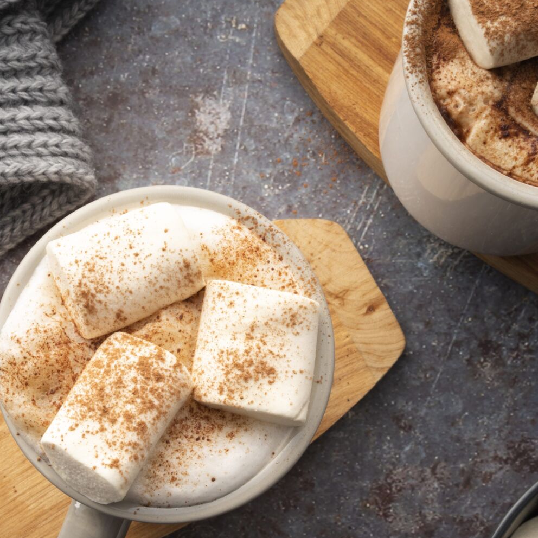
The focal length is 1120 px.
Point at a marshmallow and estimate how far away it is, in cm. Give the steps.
Location: (115, 416)
Endpoints: (72, 487), (158, 346)
Size in pixels = sqrt((158 - 72)^2 + (487 - 346)^2) = 165 px
Real size ≈ 4.1 cm
Distance from the camera = focal length * real size / size in pixels = 1120 * 4.1 / 165 = 27.8 cm
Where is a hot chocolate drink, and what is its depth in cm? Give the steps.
Location: (173, 334)
Endpoints: (59, 473), (256, 229)
Size in pixels = sqrt((256 - 59)^2 + (473 - 229)^2) = 314 px
Real size ≈ 8.2 cm
Distance from the camera = focal length * real size / size in pixels = 1120 * 8.2 / 314 = 29.2 cm
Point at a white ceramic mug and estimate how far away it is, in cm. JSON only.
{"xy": [112, 519], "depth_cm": 30.2}
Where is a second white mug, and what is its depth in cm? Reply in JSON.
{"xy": [430, 136], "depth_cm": 29.0}
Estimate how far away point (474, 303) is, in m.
0.384
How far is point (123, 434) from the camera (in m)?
0.274
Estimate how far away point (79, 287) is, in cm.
28.6
